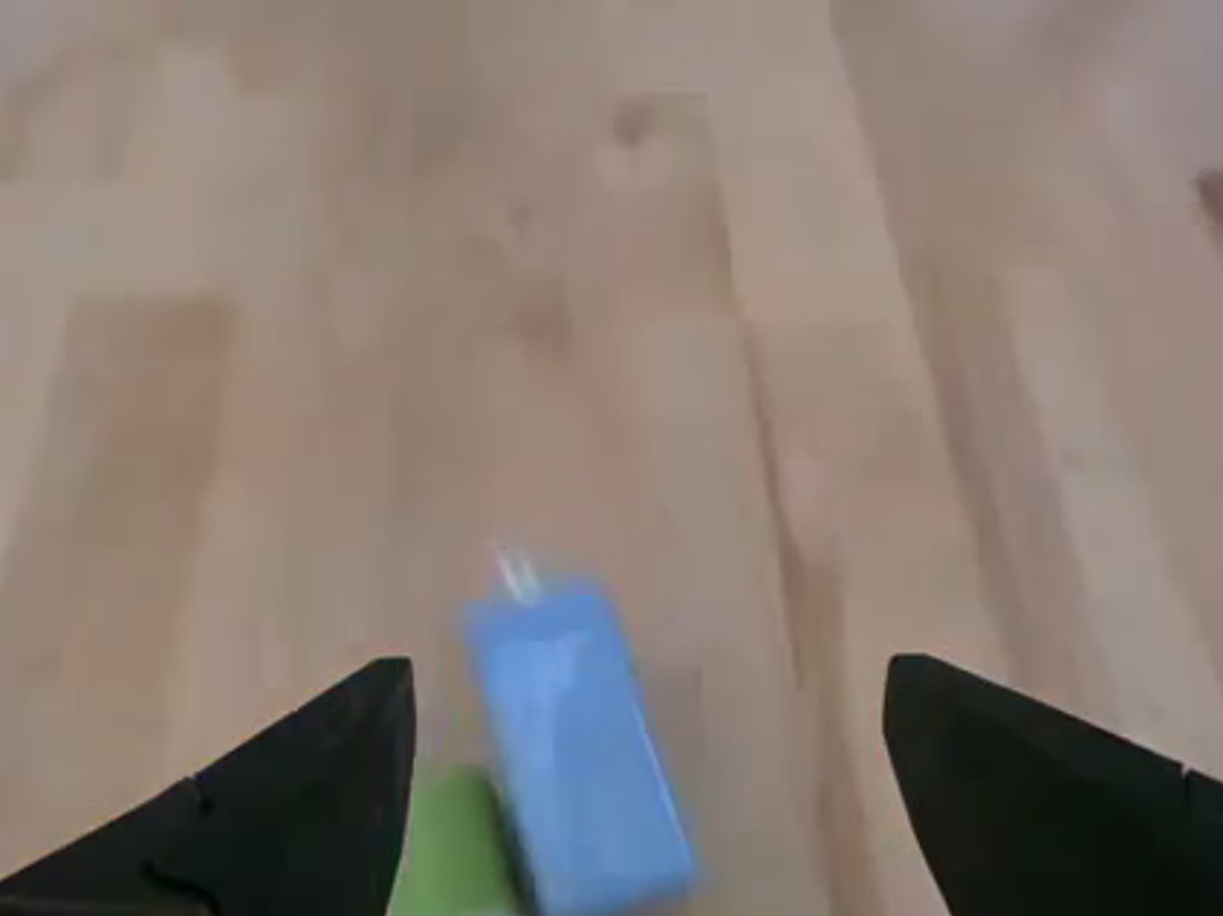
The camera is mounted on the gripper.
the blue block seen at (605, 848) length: 5.5 cm
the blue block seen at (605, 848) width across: 2.6 cm
